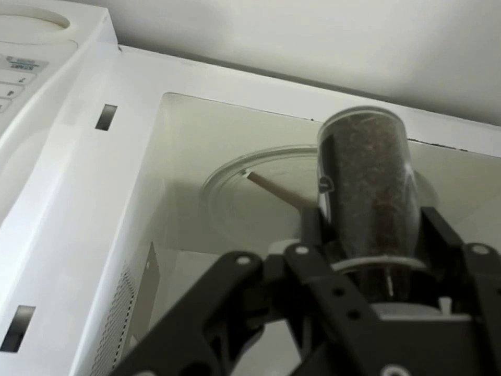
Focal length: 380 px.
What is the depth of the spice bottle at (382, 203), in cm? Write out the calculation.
Actual span ≈ 3.9 cm
Edges: (320, 210), (417, 200)
Apparent span = √((417 - 320)² + (210 - 200)²) = 98 px
Distance = focal length · actual span / apparent span = 380 · 3.9 / 98 = 15.1 cm
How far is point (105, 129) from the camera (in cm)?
27.9
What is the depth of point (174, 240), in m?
0.511
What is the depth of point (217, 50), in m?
0.343
